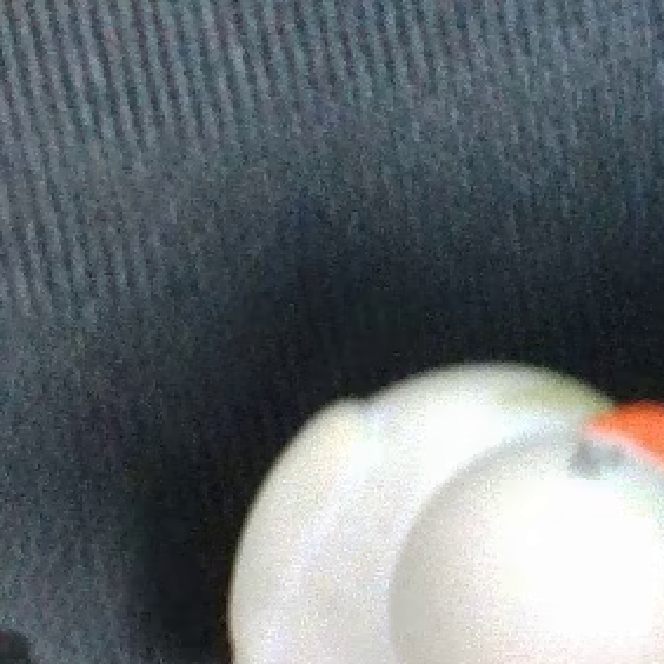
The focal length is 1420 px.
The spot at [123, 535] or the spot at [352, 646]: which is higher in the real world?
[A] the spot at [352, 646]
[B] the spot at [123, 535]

[A]

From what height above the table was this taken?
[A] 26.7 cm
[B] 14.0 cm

[B]

